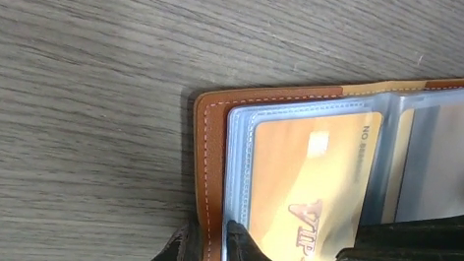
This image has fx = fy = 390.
(1) If you crop this photo from the top edge downward, is the leather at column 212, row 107 the last of the two to be cut away, compared with the tan credit card at column 313, row 163?
Solution: no
(2) Suppose a tracker confused the two and placed the leather at the tan credit card at column 313, row 163's location. In the image, is its error toward the right or left?
Solution: right
(3) If this image were rotated a full 360 degrees, on which side of the tan credit card at column 313, row 163 would the leather be, left or right?
Solution: left
(4) After rotating the image 180 degrees, would the tan credit card at column 313, row 163 be shown higher than the leather?
Solution: yes
